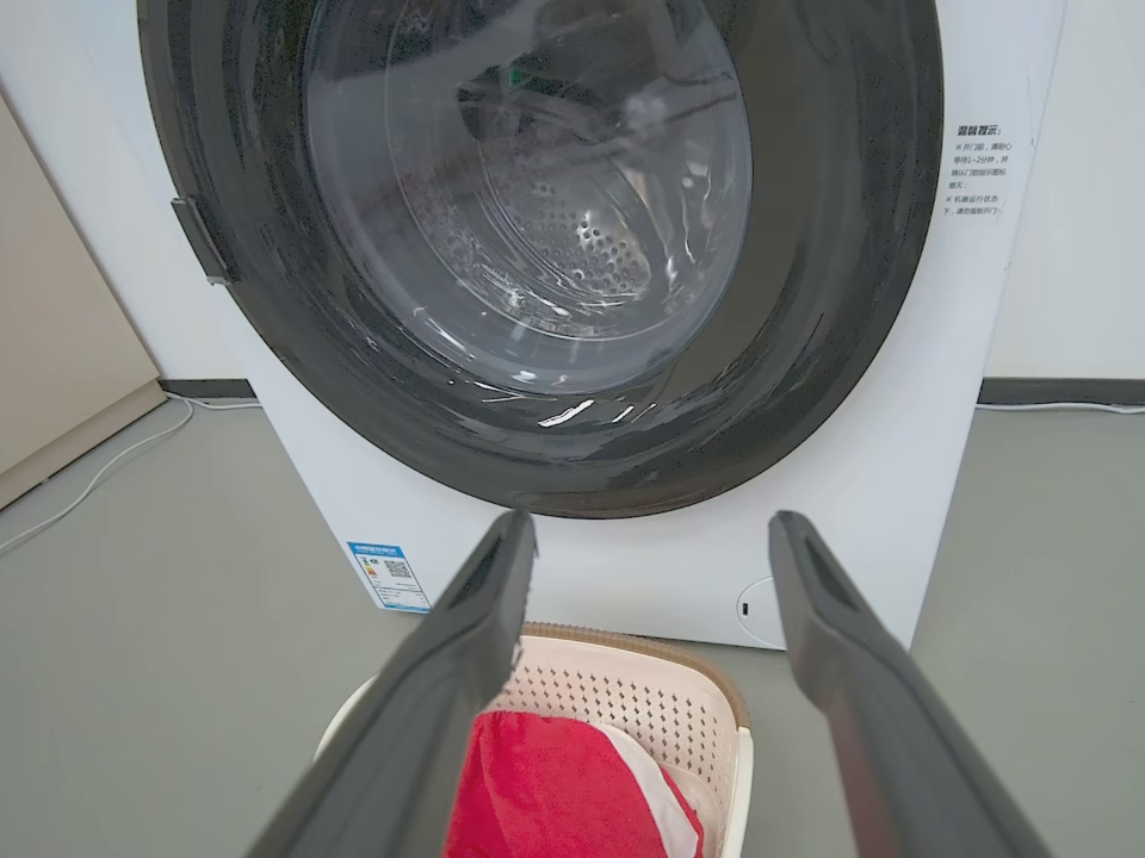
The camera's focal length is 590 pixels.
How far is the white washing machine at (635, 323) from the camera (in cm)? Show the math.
Real size ~ 59.3 cm
Edges: (226, 323), (992, 323)
Apparent size = 992 - 226 = 766 px
Distance from the camera = focal length * real size / apparent size = 590 * 59.3 / 766 = 45.7 cm
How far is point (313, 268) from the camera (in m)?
0.438
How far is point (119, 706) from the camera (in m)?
0.697
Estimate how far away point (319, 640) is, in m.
0.749
